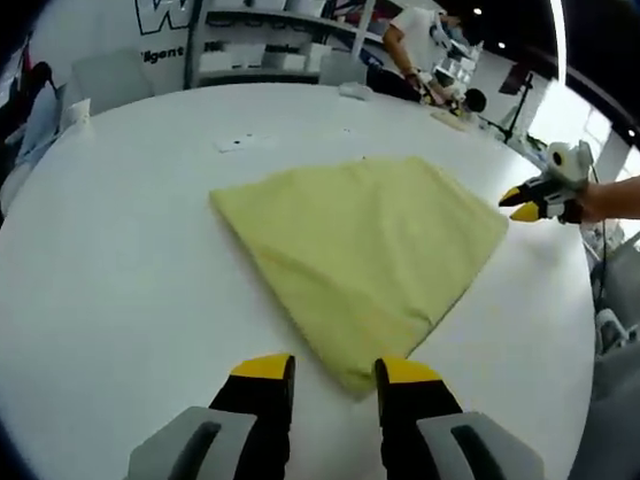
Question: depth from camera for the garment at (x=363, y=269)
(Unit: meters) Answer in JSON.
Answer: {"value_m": 0.183}

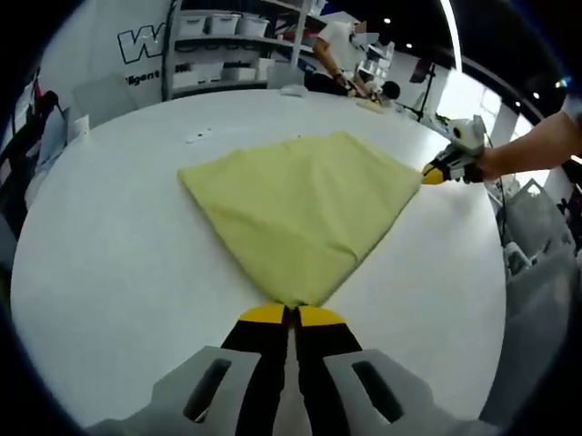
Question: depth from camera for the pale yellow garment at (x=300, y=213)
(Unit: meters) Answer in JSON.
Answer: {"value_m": 0.172}

